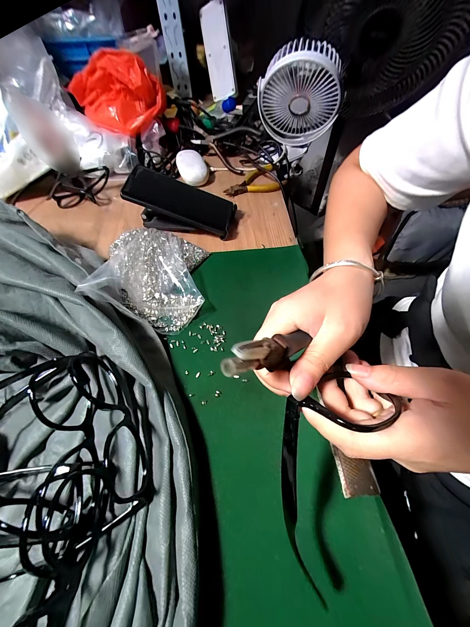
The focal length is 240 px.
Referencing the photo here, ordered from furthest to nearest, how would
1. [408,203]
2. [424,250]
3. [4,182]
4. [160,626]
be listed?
1. [424,250]
2. [4,182]
3. [408,203]
4. [160,626]

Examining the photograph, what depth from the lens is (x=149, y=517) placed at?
0.200 metres

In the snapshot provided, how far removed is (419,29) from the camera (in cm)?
55.8

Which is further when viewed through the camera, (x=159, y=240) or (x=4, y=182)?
(x=4, y=182)

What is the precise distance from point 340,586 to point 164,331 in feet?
0.938

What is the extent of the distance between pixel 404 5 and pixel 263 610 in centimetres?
112.8

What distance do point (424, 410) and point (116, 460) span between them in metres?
0.250

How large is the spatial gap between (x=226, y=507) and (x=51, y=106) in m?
0.747

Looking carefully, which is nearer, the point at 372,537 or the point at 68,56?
the point at 372,537

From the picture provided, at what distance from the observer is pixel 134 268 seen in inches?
13.20

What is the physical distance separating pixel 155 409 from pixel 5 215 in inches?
14.00

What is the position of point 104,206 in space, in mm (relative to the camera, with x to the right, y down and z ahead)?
(-254, -208, 458)

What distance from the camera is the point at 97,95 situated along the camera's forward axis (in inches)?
19.36

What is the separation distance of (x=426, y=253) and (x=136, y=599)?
1.310m

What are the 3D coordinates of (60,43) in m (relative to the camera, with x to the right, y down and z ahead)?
(-0.487, -0.754, 0.661)

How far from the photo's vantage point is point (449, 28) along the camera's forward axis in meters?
0.558

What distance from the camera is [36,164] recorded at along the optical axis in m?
0.416

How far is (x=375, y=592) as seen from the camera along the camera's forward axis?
0.183 meters

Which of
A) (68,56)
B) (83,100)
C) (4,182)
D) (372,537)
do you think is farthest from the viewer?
(68,56)

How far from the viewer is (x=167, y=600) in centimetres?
16.9

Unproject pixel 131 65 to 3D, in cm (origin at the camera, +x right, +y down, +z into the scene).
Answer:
(-18.8, -45.0, 43.0)

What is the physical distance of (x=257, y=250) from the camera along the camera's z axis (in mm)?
378

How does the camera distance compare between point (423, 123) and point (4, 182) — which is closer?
point (423, 123)
